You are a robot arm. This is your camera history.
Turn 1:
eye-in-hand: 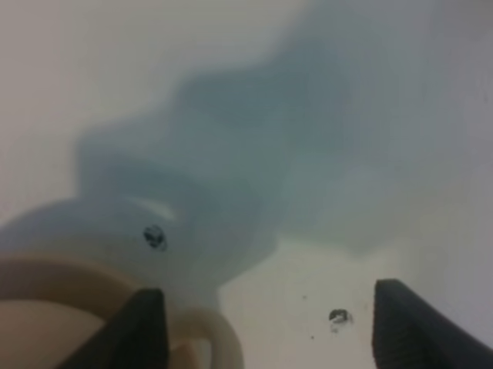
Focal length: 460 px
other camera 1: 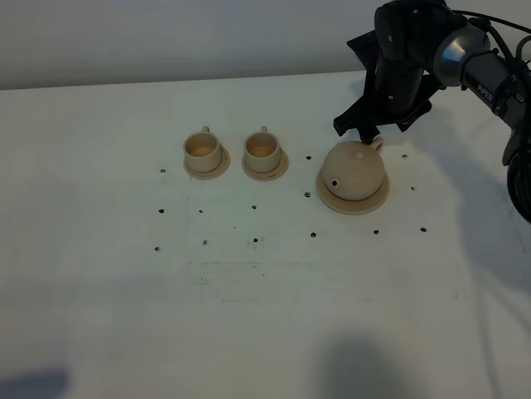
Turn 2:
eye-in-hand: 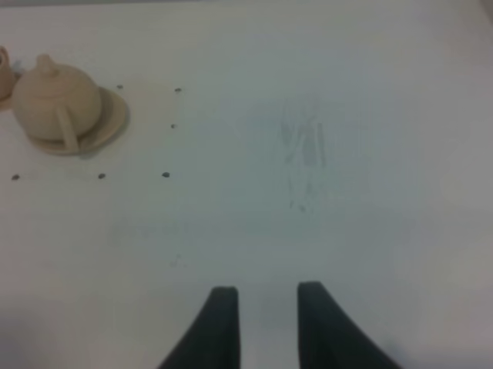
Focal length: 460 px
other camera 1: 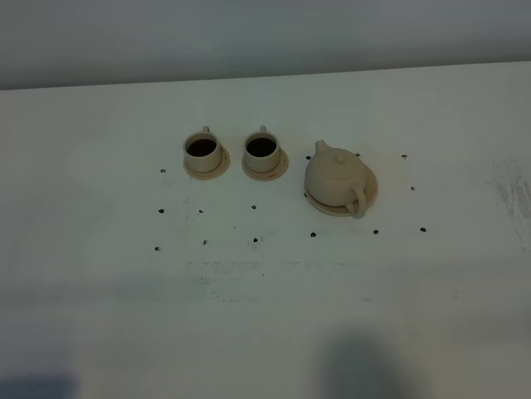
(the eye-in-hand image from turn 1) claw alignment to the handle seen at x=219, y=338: Left: 0.014 m and down: 0.036 m.
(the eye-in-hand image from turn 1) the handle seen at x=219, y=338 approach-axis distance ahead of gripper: 0.030 m.
